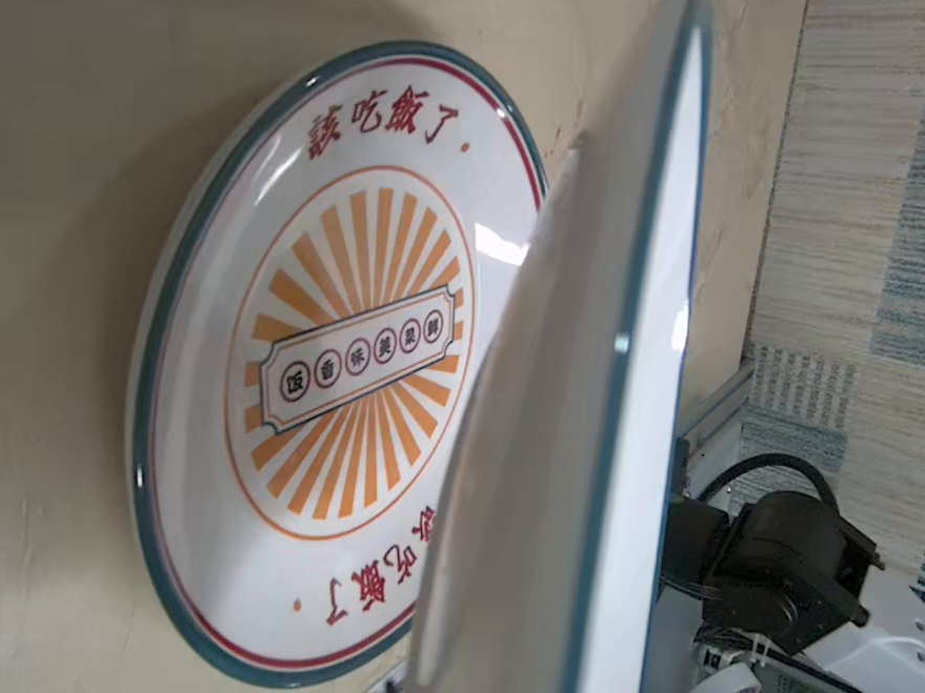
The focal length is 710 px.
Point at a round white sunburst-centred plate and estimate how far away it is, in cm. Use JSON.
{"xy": [355, 227], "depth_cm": 22.8}
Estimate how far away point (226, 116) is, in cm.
20.0
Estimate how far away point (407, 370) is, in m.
0.262
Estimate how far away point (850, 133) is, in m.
0.671
